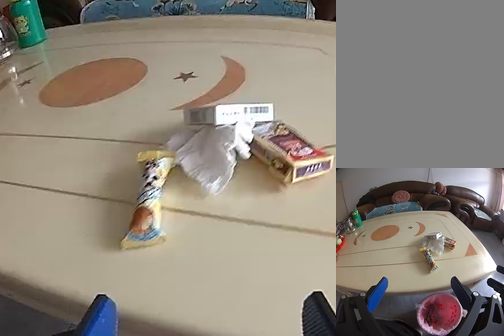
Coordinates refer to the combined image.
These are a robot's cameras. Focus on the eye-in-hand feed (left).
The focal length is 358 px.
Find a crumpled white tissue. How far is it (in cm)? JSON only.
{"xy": [208, 155], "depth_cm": 35.6}
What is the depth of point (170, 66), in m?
0.588
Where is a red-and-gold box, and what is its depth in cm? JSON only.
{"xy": [290, 158], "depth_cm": 33.6}
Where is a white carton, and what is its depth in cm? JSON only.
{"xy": [229, 113], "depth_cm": 35.9}
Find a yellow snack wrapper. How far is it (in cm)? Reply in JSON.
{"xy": [148, 201], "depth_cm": 31.9}
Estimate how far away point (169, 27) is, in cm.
75.9
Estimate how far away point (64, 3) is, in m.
1.267
